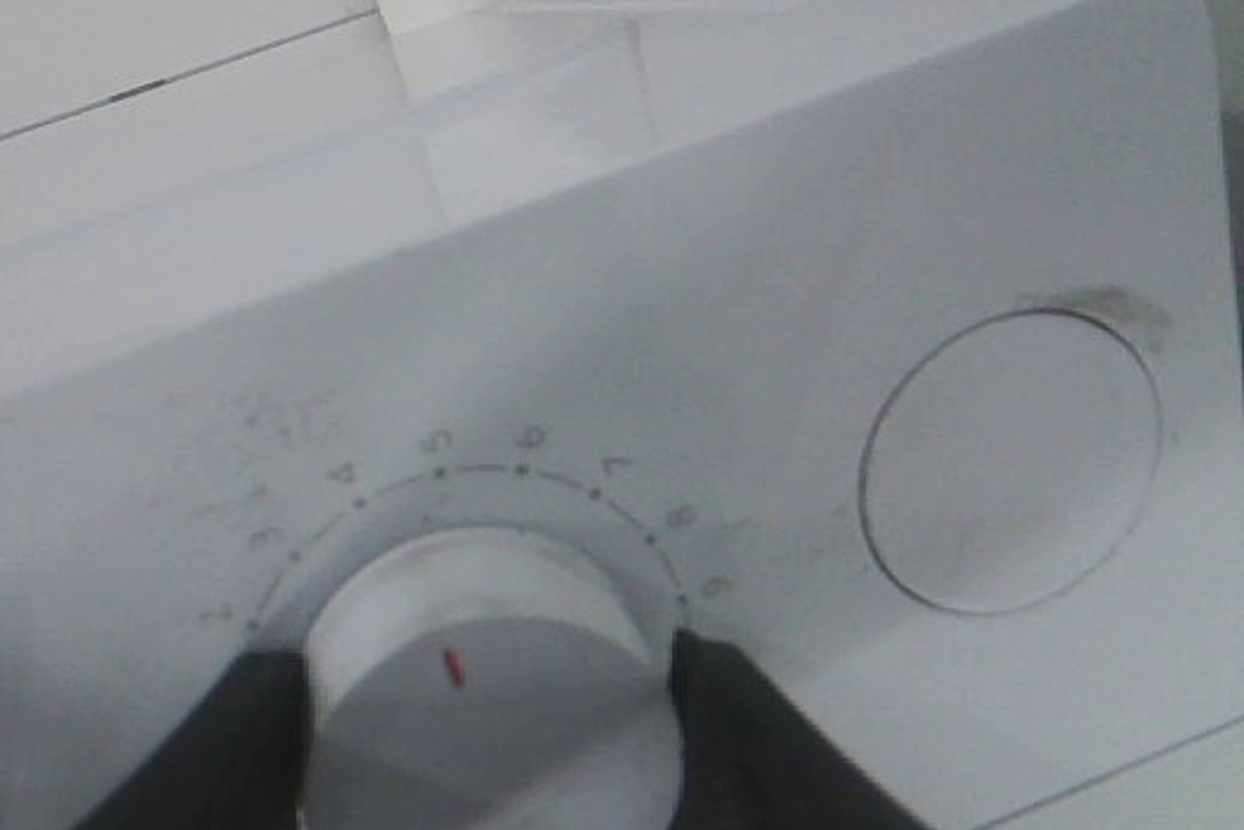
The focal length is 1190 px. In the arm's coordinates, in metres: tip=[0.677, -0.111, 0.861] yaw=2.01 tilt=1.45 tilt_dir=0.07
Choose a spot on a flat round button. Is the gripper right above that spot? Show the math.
Flat round button: pixel (1013, 458)
Spot straight below the gripper: (479, 738)
Gap right in the picture ≈ -0.007 m, after correcting for the viewing angle (in raw pixels, the point is right of the landing spot)
Gap up in the picture ≈ -0.011 m, after correcting for the viewing angle (in raw pixels, the point is above the landing spot)
Picture right, in the arm's axes = (cos(yaw), sin(yaw)) = (cos(2.01), sin(2.01)) = (-0.425, 0.905)
Picture up, in the arm's axes = (-sin(yaw), cos(yaw)) = (-0.905, -0.425)
Move = gap right * picture right + gap up * picture up = -0.007 * (-0.425, 0.905) + (-0.011) * (-0.905, -0.425) = (0.013, -0.002) m
Goal = tip + move = (0.677, -0.111) + (0.013, -0.002) = (0.690, -0.113) m
Distance to move = sqrt(0.013^2 + (-0.002)^2) = 0.013 m
Lined up (within 0.02 m)? 0.013 < 0.02, so yes
